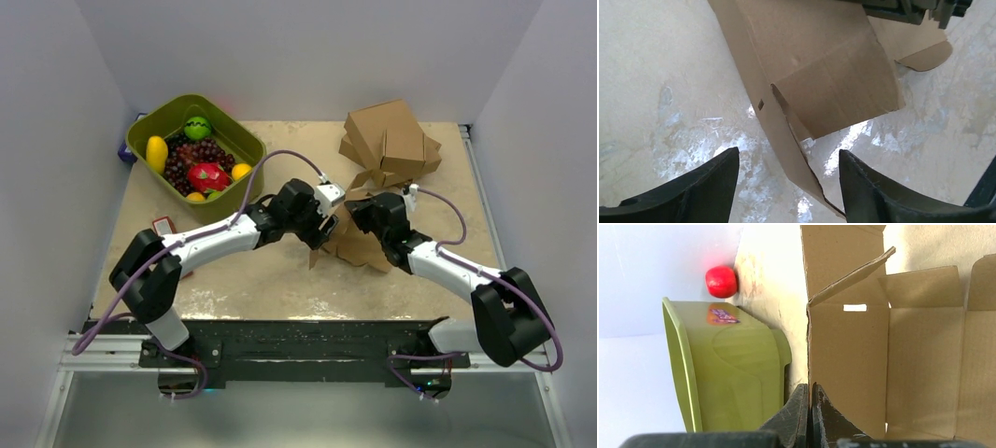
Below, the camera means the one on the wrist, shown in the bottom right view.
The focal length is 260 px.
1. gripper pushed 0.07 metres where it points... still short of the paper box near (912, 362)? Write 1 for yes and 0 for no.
0
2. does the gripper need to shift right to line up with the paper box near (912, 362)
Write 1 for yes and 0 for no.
1
